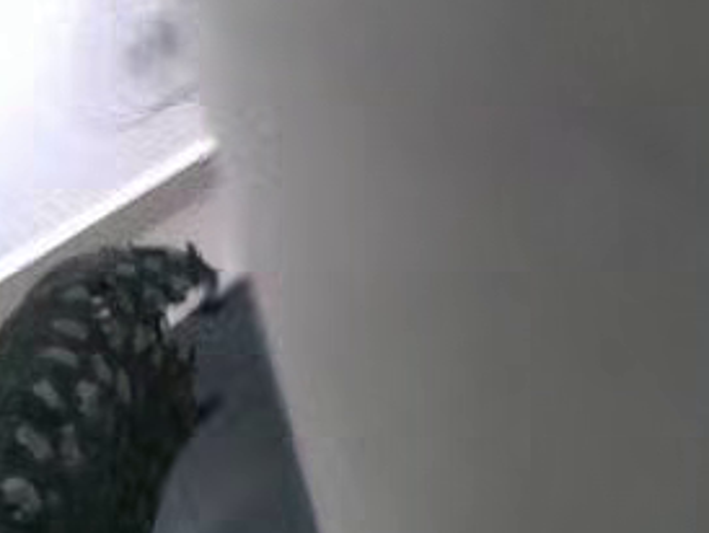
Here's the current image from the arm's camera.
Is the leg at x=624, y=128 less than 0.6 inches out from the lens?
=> no
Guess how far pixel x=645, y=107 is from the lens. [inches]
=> ~1.4 inches
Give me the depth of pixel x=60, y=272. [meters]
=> ~0.082 meters
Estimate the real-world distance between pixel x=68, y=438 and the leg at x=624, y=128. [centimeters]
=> ~4.7 centimeters
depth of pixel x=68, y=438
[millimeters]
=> ~69 millimeters
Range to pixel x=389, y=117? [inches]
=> ~1.5 inches
